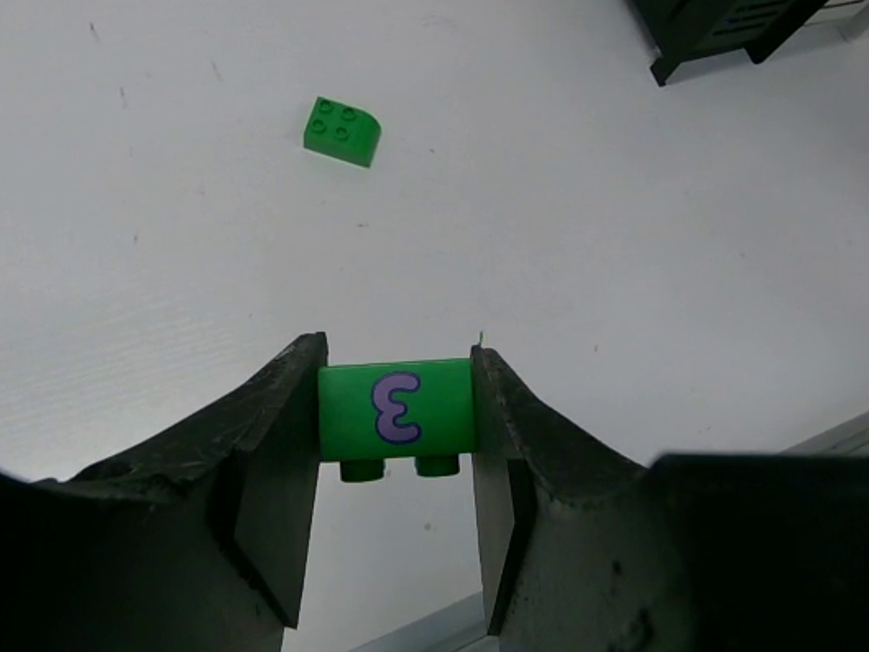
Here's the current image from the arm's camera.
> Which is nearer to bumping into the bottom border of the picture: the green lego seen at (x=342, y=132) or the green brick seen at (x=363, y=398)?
The green brick.
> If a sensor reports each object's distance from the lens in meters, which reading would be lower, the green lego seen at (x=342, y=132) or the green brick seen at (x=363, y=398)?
The green brick.
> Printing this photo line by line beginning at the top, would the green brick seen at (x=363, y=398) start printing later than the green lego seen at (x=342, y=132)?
Yes.
